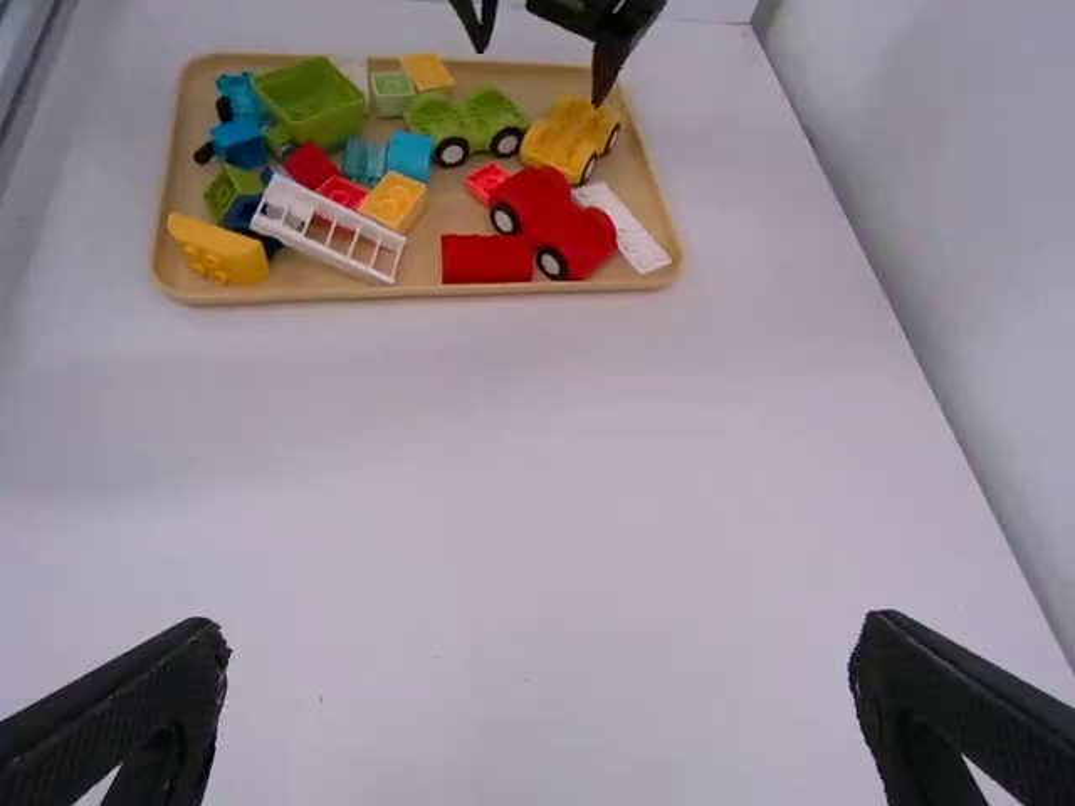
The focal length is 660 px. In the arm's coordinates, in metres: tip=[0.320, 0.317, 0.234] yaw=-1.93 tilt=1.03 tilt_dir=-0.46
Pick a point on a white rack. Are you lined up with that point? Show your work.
White rack: pixel (326, 229)
Spot straight below the gripper: (456, 776)
Error right in the image: about -0.112 m
Error up in the image: about 0.331 m
Image right, in the arm's axes = (cos(yaw), sin(yaw)) = (cos(-1.93), sin(-1.93)) = (-0.352, -0.936)
Image up, in the arm's axes = (-sin(yaw), cos(yaw)) = (0.936, -0.352)
Move = error right * image right + error up * image up = -0.112 * (-0.352, -0.936) + 0.331 * (0.936, -0.352) = (0.349, -0.012) m
Target = tip + move = (0.320, 0.317) + (0.349, -0.012) = (0.669, 0.305) m
Distance to move = sqrt(0.349^2 + (-0.012)^2) = 0.349 m
Lined up (within 0.02 m)? 0.349 >= 0.02, so no
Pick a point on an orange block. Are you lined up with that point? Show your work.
Orange block: pixel (393, 202)
Spot straight below the gripper: (456, 776)
Error right in the image: about -0.069 m
Error up in the image: about 0.360 m
Image right, in the arm's axes = (cos(yaw), sin(yaw)) = (cos(-1.93), sin(-1.93)) = (-0.352, -0.936)
Image up, in the arm's axes = (-sin(yaw), cos(yaw)) = (0.936, -0.352)
Move = error right * image right + error up * image up = -0.069 * (-0.352, -0.936) + 0.360 * (0.936, -0.352) = (0.361, -0.062) m
Target = tip + move = (0.320, 0.317) + (0.361, -0.062) = (0.681, 0.255) m
Distance to move = sqrt(0.361^2 + (-0.062)^2) = 0.366 m
Lined up (within 0.02 m)? 0.366 >= 0.02, so no
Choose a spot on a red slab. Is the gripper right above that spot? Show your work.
Red slab: pixel (487, 261)
Spot straight below the gripper: (456, 776)
Error right in the image: about 0.001 m
Error up in the image: about 0.316 m
Image right, in the arm's axes = (cos(yaw), sin(yaw)) = (cos(-1.93), sin(-1.93)) = (-0.352, -0.936)
Image up, in the arm's axes = (-sin(yaw), cos(yaw)) = (0.936, -0.352)
Move = error right * image right + error up * image up = 0.001 * (-0.352, -0.936) + 0.316 * (0.936, -0.352) = (0.295, -0.112) m
Target = tip + move = (0.320, 0.317) + (0.295, -0.112) = (0.615, 0.205) m
Distance to move = sqrt(0.295^2 + (-0.112)^2) = 0.316 m
Lined up (within 0.02 m)? 0.316 >= 0.02, so no
